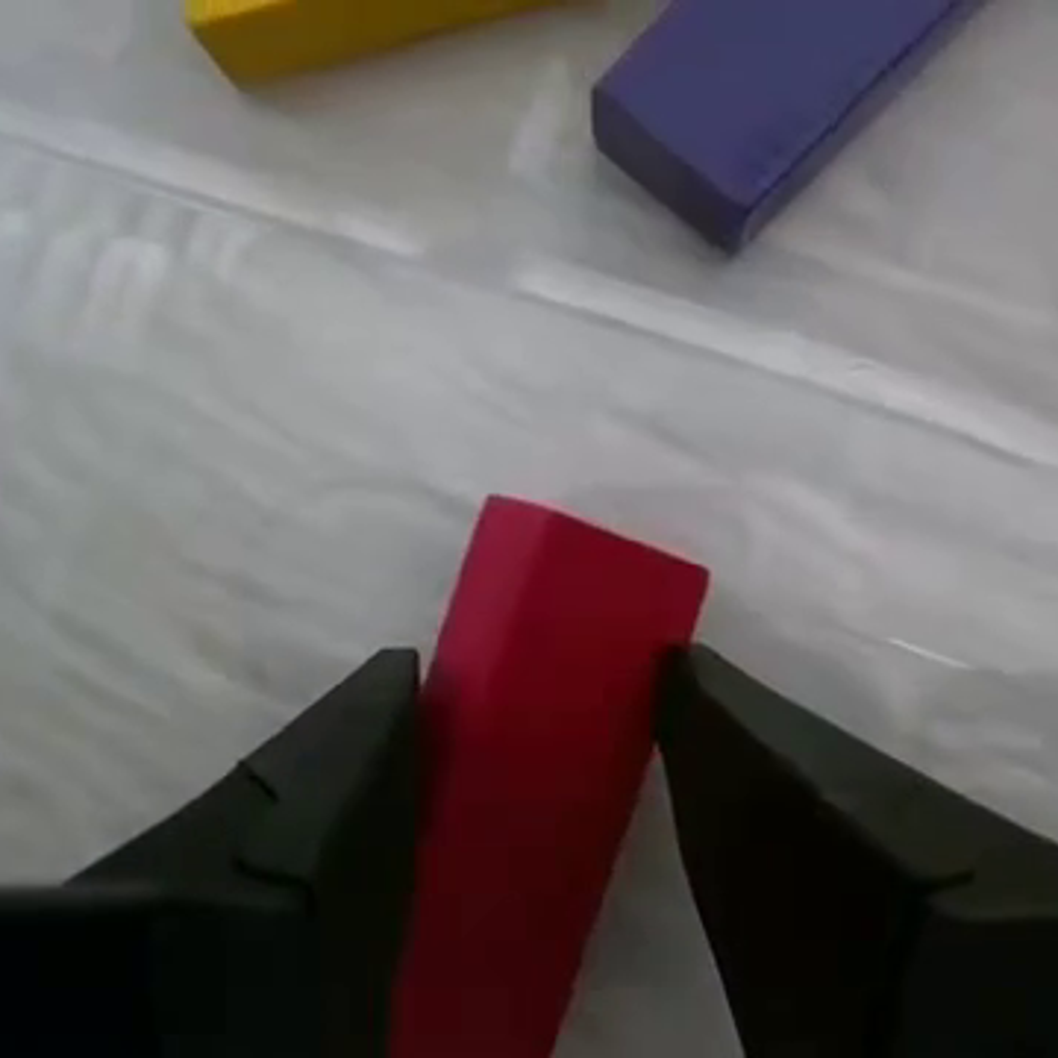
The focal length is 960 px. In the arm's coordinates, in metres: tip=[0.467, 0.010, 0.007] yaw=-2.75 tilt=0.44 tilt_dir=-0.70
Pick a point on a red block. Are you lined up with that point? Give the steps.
Red block: at (568, 589)
Where the gripper would land: (554, 689)
Gap right in the image: about 0.003 m
Gap up in the image: about 0.012 m
Image right, in the arm's axes = (cos(yaw), sin(yaw)) = (cos(-2.75), sin(-2.75)) = (-0.924, -0.382)
Image up, in the arm's axes = (-sin(yaw), cos(yaw)) = (0.382, -0.924)
Move = gap right * image right + gap up * image up = 0.003 * (-0.924, -0.382) + 0.012 * (0.382, -0.924) = (0.002, -0.012) m
Goal = tip + move = (0.467, 0.010) + (0.002, -0.012) = (0.469, -0.002) m
Distance to move = sqrt(0.002^2 + (-0.012)^2) = 0.012 m
Lined up (within 0.02 m)? 0.012 < 0.02, so yes
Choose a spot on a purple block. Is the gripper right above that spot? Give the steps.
Purple block: at (771, 107)
Where the gripper would land: (554, 689)
Gap right in the image: about 0.024 m
Gap up in the image: about 0.063 m
Image right, in the arm's axes = (cos(yaw), sin(yaw)) = (cos(-2.75), sin(-2.75)) = (-0.924, -0.382)
Image up, in the arm's axes = (-sin(yaw), cos(yaw)) = (0.382, -0.924)
Move = gap right * image right + gap up * image up = 0.024 * (-0.924, -0.382) + 0.063 * (0.382, -0.924) = (0.002, -0.067) m
Goal = tip + move = (0.467, 0.010) + (0.002, -0.067) = (0.469, -0.057) m
Distance to move = sqrt(0.002^2 + (-0.067)^2) = 0.067 m
Lined up (within 0.02 m)? 0.067 >= 0.02, so no
